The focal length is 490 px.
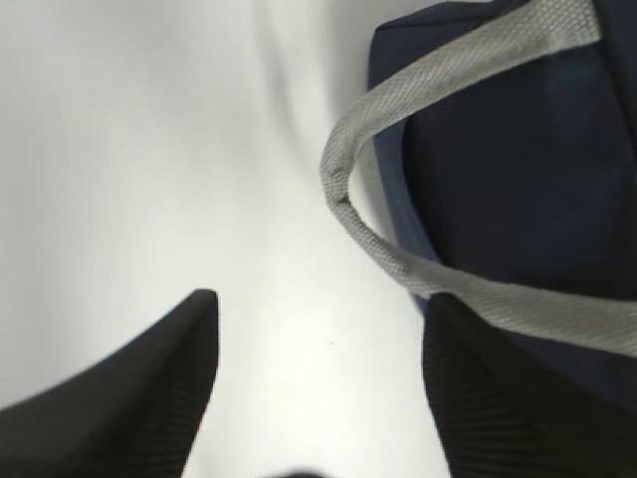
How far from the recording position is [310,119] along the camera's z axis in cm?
32.7

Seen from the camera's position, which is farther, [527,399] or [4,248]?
[4,248]

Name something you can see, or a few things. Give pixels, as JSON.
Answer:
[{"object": "bag", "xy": [498, 149]}]

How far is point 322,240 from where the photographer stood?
13.04 inches

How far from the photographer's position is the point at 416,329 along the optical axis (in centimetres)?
34.0

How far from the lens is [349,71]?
0.329m

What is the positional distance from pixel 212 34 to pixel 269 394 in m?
0.240

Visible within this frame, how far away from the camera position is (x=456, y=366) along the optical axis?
0.100 metres

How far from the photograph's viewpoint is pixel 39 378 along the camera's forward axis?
314mm

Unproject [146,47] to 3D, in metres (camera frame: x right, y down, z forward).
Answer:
(-0.108, -0.110, 0.309)

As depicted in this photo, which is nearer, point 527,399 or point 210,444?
point 527,399

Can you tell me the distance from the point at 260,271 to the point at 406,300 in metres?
0.103

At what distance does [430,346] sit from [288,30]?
263 millimetres

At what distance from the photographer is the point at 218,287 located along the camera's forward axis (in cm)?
32.4

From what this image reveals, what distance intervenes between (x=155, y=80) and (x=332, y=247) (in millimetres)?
157

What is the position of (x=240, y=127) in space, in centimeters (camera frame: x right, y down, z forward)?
(-5.1, -6.2, 32.2)

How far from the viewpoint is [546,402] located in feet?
0.240
